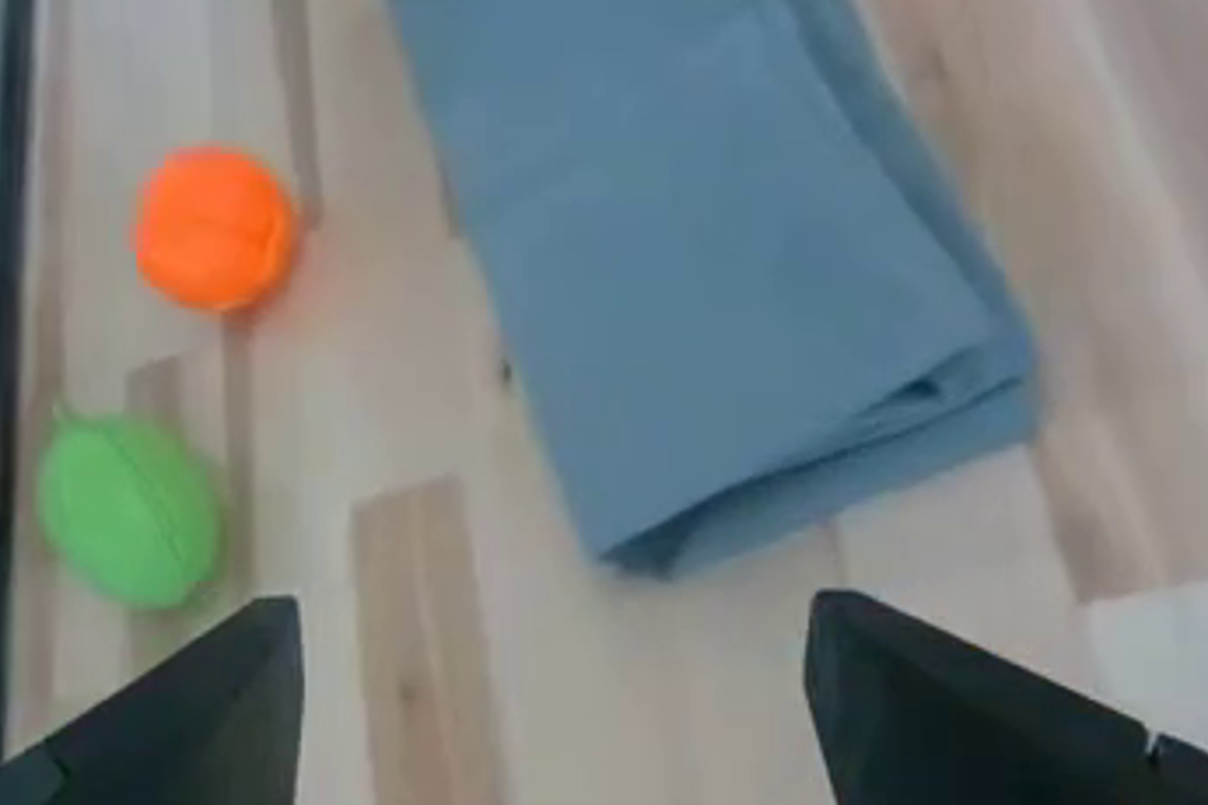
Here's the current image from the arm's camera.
Which thirds line would the bright green toy have to cross the centre of the frame to reach: right or left?
right
Is the claim 'the bright green toy is not on the right side of the photo' correct?
yes
